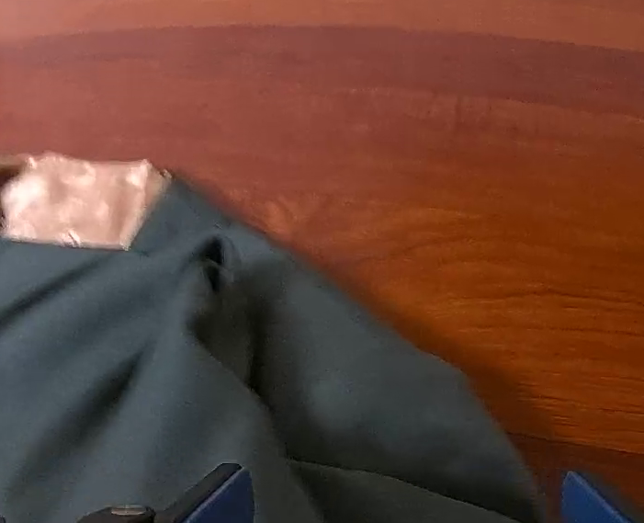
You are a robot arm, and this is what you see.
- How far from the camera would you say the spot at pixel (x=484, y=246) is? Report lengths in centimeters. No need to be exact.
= 30
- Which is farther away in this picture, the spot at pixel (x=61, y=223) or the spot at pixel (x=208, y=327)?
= spot at pixel (x=61, y=223)
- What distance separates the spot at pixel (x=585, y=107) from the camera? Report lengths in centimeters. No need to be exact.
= 34
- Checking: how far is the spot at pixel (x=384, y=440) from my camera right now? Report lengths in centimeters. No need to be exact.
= 22
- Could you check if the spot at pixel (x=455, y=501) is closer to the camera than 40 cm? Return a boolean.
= True
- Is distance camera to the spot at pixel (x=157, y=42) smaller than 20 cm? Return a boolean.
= False
